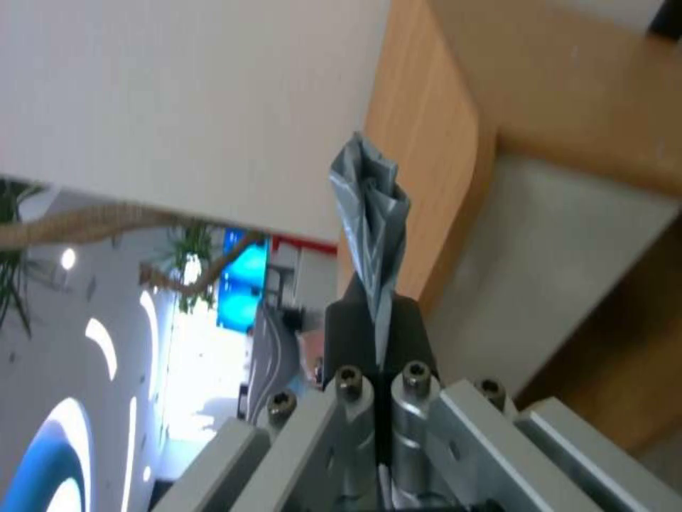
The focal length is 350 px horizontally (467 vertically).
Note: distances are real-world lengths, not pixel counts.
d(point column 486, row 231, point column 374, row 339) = 180 mm
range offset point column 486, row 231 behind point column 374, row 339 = 146 mm
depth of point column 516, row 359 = 368 mm
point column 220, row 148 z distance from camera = 642 mm
